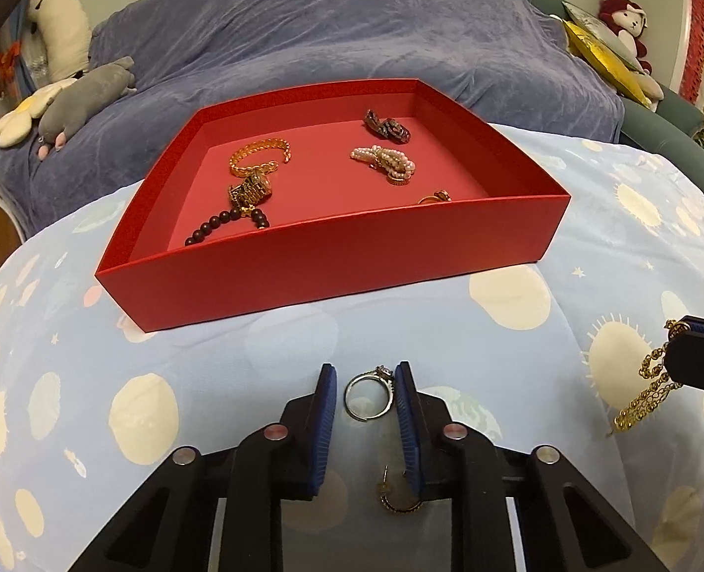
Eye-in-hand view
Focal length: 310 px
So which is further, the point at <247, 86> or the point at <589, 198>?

The point at <247, 86>

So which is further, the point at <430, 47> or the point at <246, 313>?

The point at <430, 47>

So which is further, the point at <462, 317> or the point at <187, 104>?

The point at <187, 104>

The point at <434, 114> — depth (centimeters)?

26.3 cm

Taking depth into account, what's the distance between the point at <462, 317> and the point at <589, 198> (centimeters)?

19.6 cm

